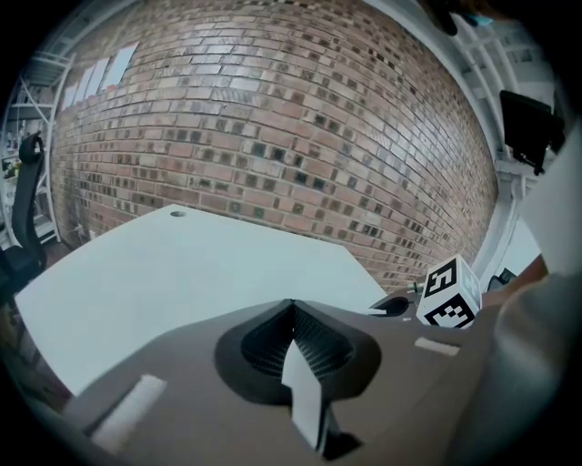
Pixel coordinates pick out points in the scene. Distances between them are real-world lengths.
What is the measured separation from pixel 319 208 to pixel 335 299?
390 mm

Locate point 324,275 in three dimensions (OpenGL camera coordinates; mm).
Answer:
(94, -119, -358)

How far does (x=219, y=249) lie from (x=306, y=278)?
0.748 feet

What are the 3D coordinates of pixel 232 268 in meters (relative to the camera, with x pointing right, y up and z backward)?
(-0.122, -0.079, -0.273)

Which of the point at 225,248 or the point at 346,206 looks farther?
the point at 346,206

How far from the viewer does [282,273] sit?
31.3cm

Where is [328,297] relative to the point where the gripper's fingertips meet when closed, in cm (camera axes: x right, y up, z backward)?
(7.8, -9.1, -17.0)

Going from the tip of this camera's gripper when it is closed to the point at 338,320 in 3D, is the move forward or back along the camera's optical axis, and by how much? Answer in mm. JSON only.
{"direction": "back", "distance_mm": 40}

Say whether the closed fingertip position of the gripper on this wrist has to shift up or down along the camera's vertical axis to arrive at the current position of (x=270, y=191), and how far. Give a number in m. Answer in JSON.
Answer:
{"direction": "up", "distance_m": 0.213}

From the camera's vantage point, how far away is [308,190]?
1.773 ft

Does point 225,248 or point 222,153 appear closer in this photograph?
point 225,248

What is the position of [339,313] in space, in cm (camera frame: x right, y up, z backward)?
(3.3, -5.5, -8.1)

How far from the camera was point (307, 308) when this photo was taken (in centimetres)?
9.4

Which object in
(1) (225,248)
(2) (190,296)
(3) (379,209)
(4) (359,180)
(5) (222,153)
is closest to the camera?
(2) (190,296)

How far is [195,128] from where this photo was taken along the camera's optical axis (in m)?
0.392

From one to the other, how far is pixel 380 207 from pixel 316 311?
2.282 ft

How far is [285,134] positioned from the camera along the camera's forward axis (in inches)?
17.69

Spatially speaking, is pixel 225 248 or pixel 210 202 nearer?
pixel 225 248

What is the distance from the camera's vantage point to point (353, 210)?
1.948 ft

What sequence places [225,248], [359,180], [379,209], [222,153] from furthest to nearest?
[379,209] → [359,180] → [222,153] → [225,248]

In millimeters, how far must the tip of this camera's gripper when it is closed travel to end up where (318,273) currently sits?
264

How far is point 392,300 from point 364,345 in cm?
23.8

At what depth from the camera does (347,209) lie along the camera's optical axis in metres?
0.589

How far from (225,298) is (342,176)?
578 mm

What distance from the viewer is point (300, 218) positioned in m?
0.582

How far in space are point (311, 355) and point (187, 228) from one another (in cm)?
43.2

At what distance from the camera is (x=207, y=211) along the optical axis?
520mm
